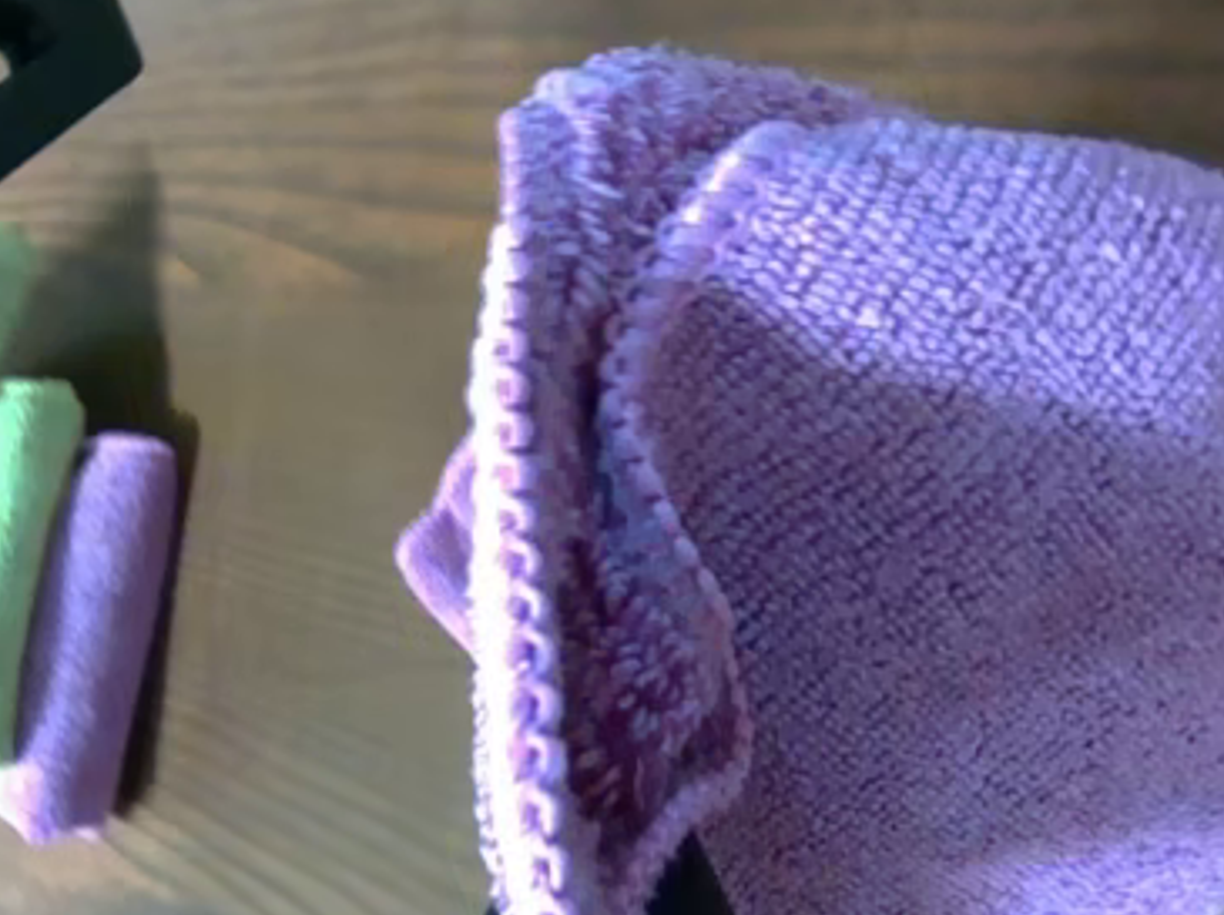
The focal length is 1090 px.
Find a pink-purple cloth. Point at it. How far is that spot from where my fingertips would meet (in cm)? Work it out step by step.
Where the fingertips would meet: pixel (595, 897), depth: about 9.5 cm
Pink-purple cloth: pixel (112, 547), depth: about 31.5 cm
Forward = object depth - fingertip depth = 31.5 - 9.5 = 22.0 cm
Right of the fingertips: about -14.1 cm
Down from the fingertips: about -2.0 cm
Distance = sqrt(forward^2 + right^2 + down^2) = sqrt(22.0^2 + (-14.1)^2 + (-2.0)^2) = 26.2 cm
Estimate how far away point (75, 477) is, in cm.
32.0
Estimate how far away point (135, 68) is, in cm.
17.0
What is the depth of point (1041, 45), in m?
0.200
